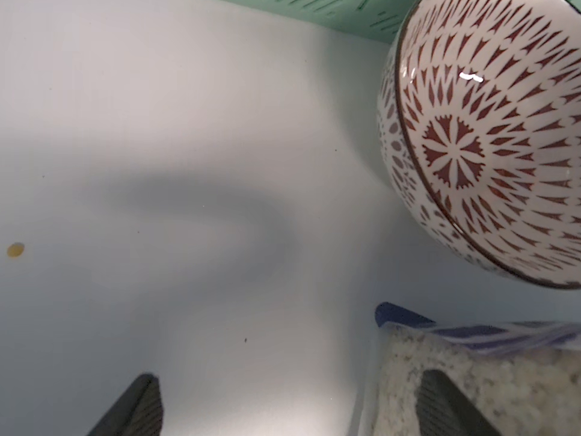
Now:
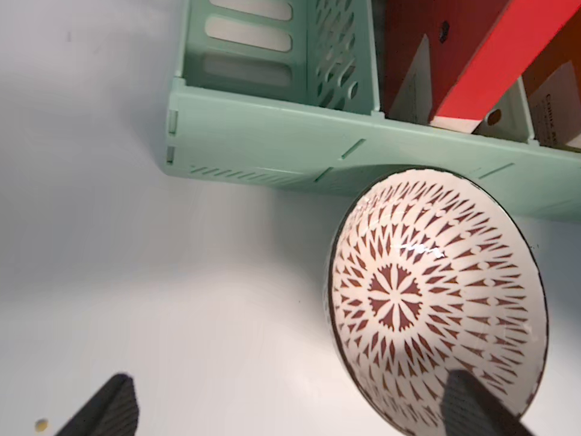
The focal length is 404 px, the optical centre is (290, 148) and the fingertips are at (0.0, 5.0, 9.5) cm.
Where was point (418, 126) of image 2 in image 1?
out of view
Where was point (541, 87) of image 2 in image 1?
out of view
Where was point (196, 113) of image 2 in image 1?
out of view
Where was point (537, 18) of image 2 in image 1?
out of view
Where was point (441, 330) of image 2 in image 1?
[507, 195]
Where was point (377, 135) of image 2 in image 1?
out of view
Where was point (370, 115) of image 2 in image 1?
out of view
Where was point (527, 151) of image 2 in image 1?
out of view
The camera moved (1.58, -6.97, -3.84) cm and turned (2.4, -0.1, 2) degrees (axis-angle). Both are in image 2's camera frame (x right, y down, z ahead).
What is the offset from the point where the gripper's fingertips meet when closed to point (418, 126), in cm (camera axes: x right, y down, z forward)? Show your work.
Same point in image 1: out of view, so can't triangulate
Depth ≈ 16.6 cm
Right of the camera = (x - centre x) * depth / focal length = (418 - 290) * 16.6 / 404 = 5.3 cm
Down from the camera = (y - centre y) * depth / focal length = (126 - 148) * 16.6 / 404 = -0.9 cm
Offset = (right, down, depth) - fingertips = (5.3, -0.9, 16.6) - (0.0, 5.0, 9.5) = (5.3, -5.9, 7.1) cm
Between the fingers? no
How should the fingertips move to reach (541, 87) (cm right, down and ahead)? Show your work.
Same point in image 1: out of view, so can't triangulate
Depth ≈ 22.4 cm
Right of the camera ≈ 13.9 cm
Down from the camera ≈ -3.2 cm
Offset = (right, down, depth) - fingertips = (13.9, -3.2, 22.4) - (0.0, 5.0, 9.5) = (13.9, -8.2, 12.9) cm
Between the fingers? no
